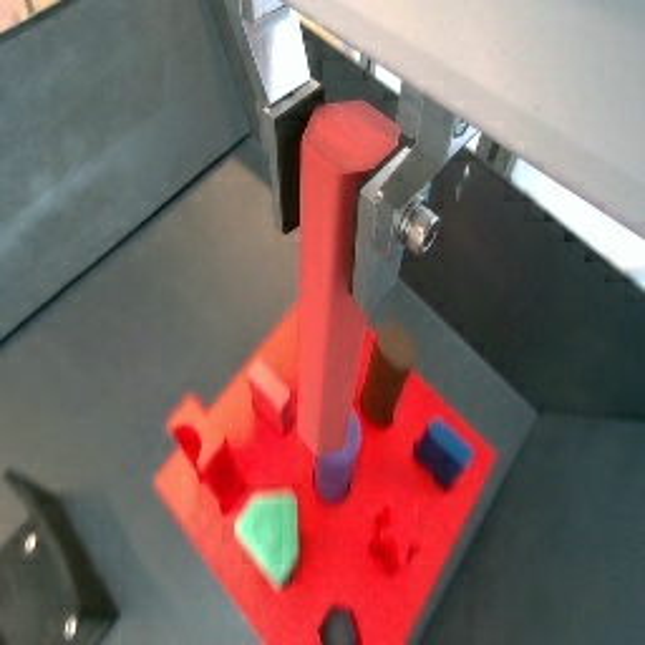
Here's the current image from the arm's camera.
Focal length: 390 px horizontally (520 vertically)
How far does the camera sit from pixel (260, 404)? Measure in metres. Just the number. 0.364
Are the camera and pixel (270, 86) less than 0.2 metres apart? Yes.
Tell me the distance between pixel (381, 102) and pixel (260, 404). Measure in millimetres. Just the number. 275
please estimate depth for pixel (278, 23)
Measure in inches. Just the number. 4.7
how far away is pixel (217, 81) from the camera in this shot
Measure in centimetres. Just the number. 57.0
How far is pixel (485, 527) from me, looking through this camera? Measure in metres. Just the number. 0.385
